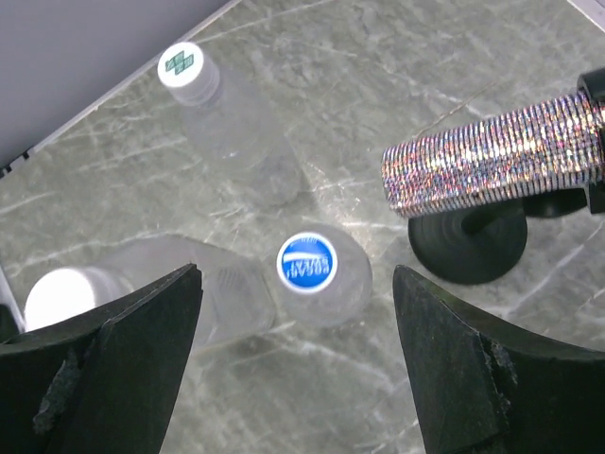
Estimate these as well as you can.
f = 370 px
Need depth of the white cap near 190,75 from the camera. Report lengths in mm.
206 mm
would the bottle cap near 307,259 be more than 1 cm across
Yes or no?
yes
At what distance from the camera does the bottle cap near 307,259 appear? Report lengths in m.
0.175 m
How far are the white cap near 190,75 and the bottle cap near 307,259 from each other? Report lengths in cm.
12.3 cm
